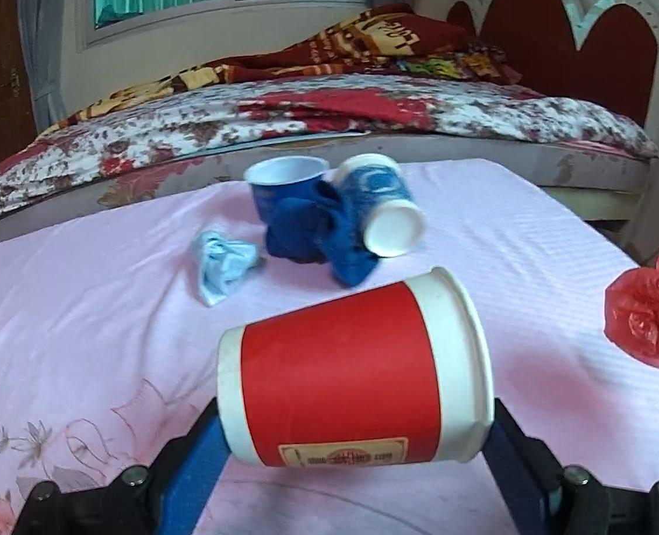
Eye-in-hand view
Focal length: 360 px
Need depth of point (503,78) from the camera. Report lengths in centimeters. roughly 119.7 centimeters
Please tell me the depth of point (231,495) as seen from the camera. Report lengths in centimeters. roughly 14.4 centimeters
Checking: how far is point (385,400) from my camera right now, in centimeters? roughly 9.4 centimeters
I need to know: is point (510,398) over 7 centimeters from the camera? yes
